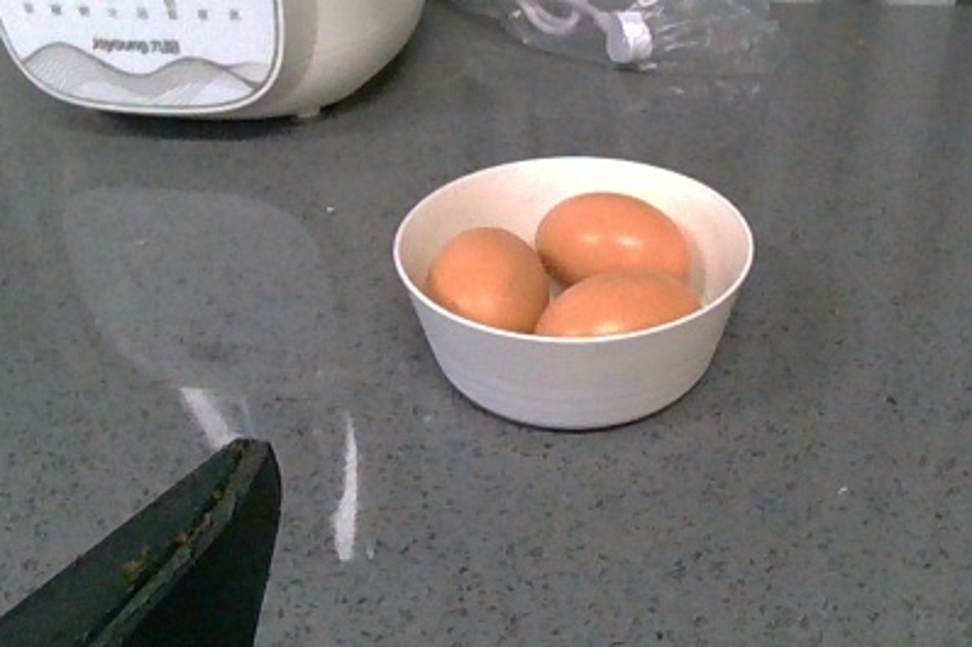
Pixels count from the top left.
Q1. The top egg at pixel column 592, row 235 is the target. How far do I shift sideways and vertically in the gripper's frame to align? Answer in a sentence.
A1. Move the gripper 0.4 cm to the left and 9.8 cm down.

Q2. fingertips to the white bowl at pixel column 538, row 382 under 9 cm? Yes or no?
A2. no

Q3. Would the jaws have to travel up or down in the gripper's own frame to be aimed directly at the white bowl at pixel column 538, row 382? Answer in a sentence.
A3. Move down.

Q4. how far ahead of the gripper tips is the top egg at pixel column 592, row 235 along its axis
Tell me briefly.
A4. About 22.4 cm, forward only.

